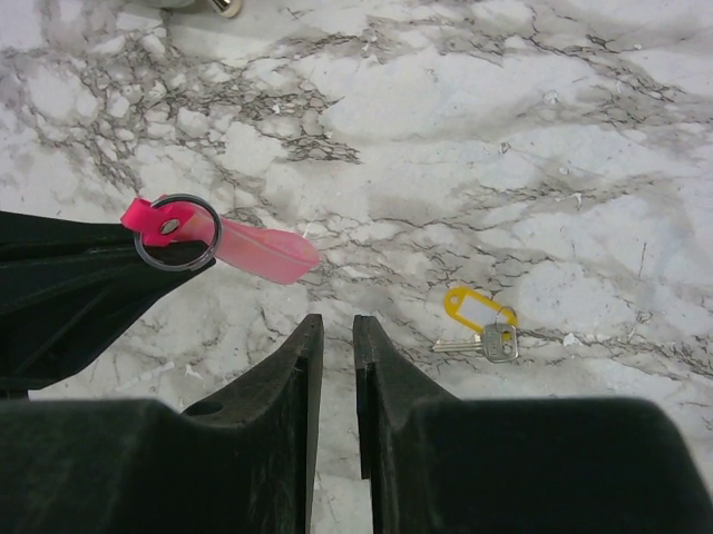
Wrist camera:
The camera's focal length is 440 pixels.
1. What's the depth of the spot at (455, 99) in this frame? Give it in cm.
31.4 cm
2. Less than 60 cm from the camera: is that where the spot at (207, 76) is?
yes
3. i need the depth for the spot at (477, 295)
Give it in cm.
28.5 cm
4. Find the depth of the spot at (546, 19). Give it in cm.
30.3 cm
